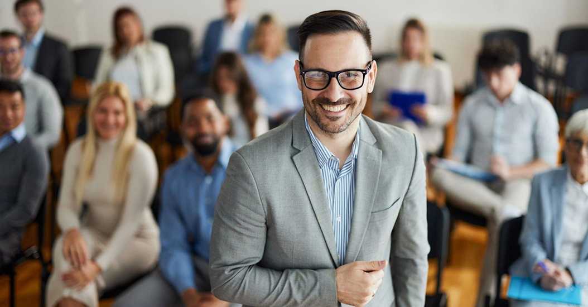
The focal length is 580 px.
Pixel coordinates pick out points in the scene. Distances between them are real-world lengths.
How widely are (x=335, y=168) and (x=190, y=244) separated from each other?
1.49 m

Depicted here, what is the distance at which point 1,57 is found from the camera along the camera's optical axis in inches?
156

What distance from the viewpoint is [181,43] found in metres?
7.11

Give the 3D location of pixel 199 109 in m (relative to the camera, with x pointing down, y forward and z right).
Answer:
(-0.22, 2.91, -0.47)

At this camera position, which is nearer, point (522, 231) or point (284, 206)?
point (284, 206)

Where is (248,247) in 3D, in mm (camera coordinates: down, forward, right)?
(232, 1420, -112)

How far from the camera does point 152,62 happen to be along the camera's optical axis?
5.01m

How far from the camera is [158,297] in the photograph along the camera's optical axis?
2578mm

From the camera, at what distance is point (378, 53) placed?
19.4 feet

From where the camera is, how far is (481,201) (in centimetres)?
338

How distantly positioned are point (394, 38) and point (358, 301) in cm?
629

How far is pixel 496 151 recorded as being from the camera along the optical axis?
147 inches

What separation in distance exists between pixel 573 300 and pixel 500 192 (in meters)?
1.36

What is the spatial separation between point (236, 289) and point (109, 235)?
185 cm

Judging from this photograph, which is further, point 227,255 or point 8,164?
point 8,164

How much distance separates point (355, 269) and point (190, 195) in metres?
1.47

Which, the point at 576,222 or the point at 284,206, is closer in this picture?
the point at 284,206

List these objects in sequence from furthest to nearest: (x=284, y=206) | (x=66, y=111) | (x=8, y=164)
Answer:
(x=66, y=111) → (x=8, y=164) → (x=284, y=206)

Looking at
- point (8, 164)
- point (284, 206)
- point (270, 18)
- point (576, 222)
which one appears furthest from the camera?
point (270, 18)

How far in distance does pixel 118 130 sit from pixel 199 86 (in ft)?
6.64

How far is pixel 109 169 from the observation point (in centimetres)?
304

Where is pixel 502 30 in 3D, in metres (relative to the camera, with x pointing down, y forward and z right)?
(-1.31, 6.15, 2.23)

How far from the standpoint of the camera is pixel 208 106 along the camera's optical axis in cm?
291
